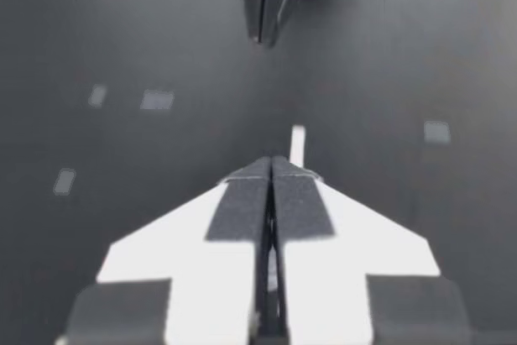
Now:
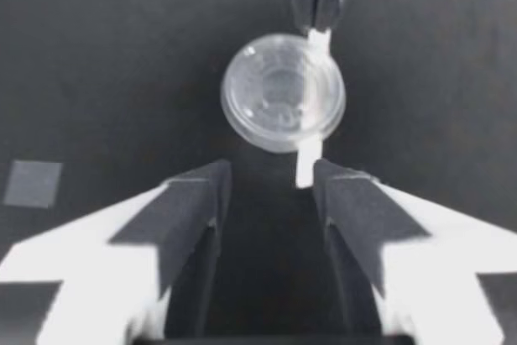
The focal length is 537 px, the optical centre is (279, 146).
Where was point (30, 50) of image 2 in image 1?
[99, 224]
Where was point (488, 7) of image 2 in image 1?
[408, 190]
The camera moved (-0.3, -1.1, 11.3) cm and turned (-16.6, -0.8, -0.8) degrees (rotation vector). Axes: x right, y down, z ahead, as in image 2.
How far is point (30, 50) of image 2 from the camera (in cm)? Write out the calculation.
Match in image 1: (99, 224)
Lens distortion: small
Corrected for the turn = (99, 224) rotated by (16.6, 0.8, 0.8) degrees = (107, 65)
Disparity in x = 107 - 30 = 77 px
Pixels from centre = 107 - 279 = -172 px
Depth = (focal length · move right - pixels from centre · move ahead) / disparity = (537 · (-0.3) - (-172) · 11.3) / 77 = (-161.1 - (-1943.6)) / 77 = 1782.5 / 77 = 23.1 cm
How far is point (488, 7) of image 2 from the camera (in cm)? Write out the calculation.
Match in image 1: (408, 190)
Lens distortion: small
Corrected for the turn = (408, 190) rotated by (16.6, 0.8, 0.8) degrees = (419, 34)
Disparity in x = 419 - 488 = -69 px
Pixels from centre = 419 - 279 = 140 px
Depth = (focal length · move right - pixels from centre · move ahead) / disparity = (537 · (-0.3) - 140 · 11.3) / (-69) = (-161.1 - 1582) / (-69) = -1743.1 / (-69) = 25.3 cm
